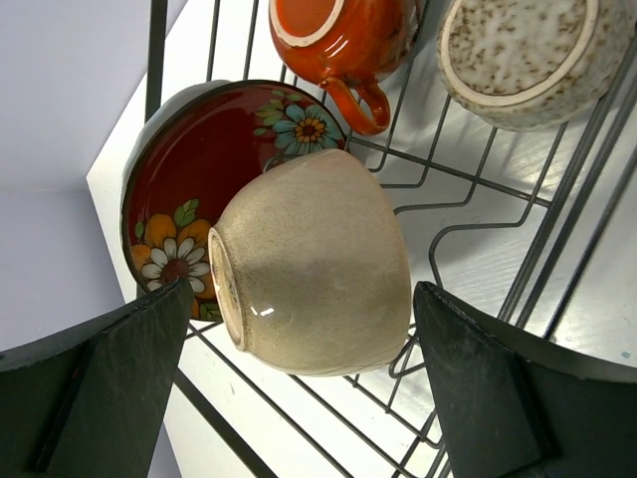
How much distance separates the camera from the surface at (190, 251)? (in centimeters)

I'd estimate 24.1 cm.

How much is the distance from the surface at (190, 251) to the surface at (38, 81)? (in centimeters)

Straight line: 33.9 cm.

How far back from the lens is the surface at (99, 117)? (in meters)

Estimated at 0.513 m.

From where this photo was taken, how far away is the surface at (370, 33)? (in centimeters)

Roughly 19.1 cm.

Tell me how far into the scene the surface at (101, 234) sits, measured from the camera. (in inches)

About 26.5 in.

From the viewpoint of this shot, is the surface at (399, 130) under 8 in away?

no

